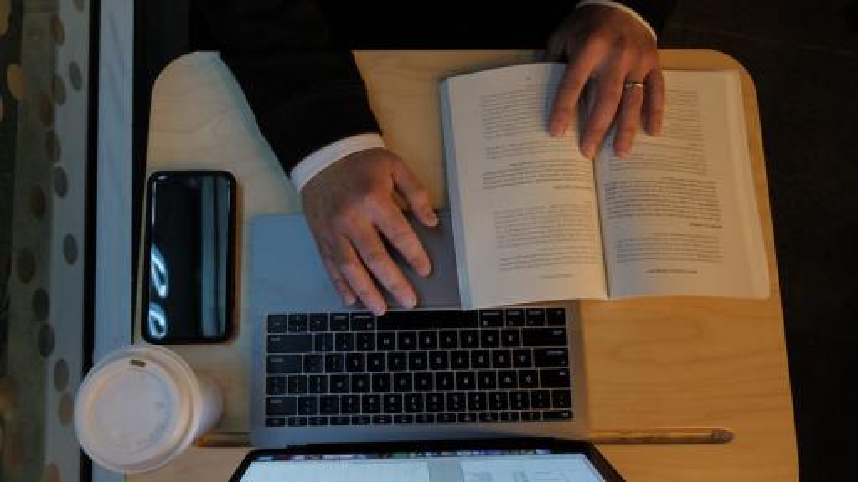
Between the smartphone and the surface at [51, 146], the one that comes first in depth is the smartphone.
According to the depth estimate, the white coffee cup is 83.0 cm from the camera.
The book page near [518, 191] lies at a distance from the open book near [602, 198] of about 7.6 cm.
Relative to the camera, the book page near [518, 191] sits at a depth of 94.4 cm.
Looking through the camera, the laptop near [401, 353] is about 93.1 cm away.
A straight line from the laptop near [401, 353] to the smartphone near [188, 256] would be 20.9 cm long.
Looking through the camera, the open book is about 95.4 cm away.
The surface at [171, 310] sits 94.3 cm from the camera.
